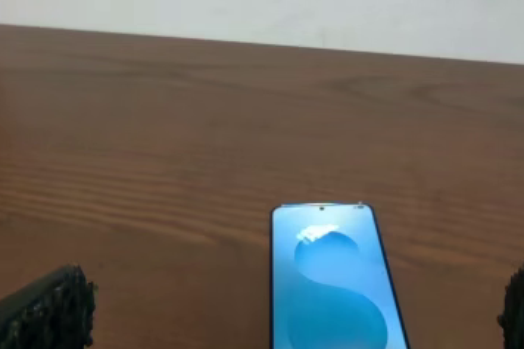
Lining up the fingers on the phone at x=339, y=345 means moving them 1 inch to the right and 6 inches down.
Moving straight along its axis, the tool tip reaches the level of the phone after 4 inches.
